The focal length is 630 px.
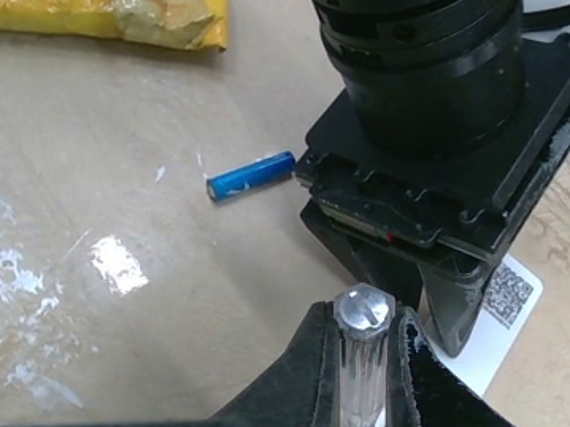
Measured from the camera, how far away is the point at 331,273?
0.29 metres

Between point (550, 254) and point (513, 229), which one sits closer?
point (513, 229)

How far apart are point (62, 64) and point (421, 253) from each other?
0.656 ft

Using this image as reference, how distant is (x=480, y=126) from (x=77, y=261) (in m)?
0.17

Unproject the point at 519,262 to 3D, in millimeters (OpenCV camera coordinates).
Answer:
(122, 25, 311)

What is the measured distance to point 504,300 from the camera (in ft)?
0.91

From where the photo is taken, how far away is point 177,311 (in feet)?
0.86

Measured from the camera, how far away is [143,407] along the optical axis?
0.801ft

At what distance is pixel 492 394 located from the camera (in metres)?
0.27

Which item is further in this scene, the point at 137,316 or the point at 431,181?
the point at 137,316

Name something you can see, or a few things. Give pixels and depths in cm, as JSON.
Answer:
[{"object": "long thin grey stick", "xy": [364, 311], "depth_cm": 13.2}, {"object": "loose blue battery", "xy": [250, 175], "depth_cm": 29.1}]

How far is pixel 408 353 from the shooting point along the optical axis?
0.11 metres

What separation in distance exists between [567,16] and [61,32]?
22.2 cm

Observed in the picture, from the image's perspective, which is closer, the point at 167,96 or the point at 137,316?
the point at 137,316

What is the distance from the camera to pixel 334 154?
210 mm

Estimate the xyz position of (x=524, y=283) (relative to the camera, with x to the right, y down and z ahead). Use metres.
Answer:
(0.113, 0.033, 0.282)

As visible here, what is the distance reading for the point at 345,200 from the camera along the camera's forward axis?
204 mm

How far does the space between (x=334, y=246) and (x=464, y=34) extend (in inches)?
4.07
